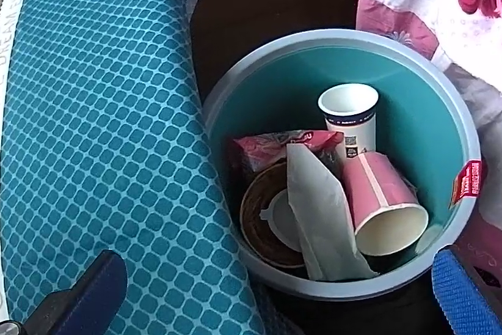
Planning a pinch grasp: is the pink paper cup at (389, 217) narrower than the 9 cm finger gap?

Yes

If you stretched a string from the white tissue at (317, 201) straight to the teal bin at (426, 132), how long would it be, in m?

0.127 m

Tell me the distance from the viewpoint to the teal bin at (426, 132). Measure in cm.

35.0 cm

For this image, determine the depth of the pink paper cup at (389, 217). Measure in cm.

33.9 cm

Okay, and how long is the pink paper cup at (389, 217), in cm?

10.3 cm

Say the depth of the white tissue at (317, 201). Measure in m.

0.340 m

